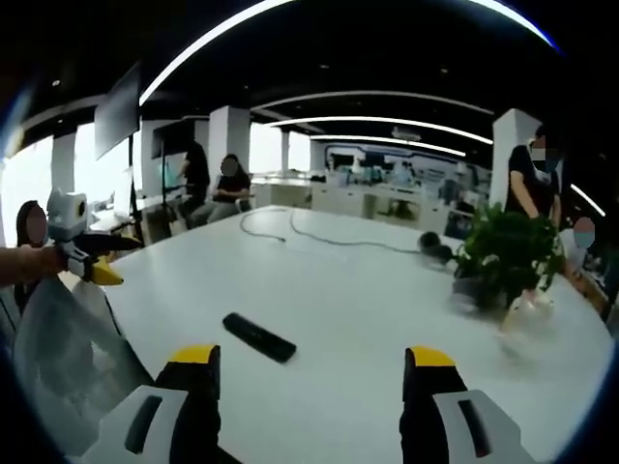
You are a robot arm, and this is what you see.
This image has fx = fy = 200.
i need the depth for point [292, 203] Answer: 336.2 cm
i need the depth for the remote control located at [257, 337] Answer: 31.7 cm
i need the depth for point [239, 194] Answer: 213.8 cm
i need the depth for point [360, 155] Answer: 526.5 cm
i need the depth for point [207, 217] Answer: 198.6 cm
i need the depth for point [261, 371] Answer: 26.6 cm
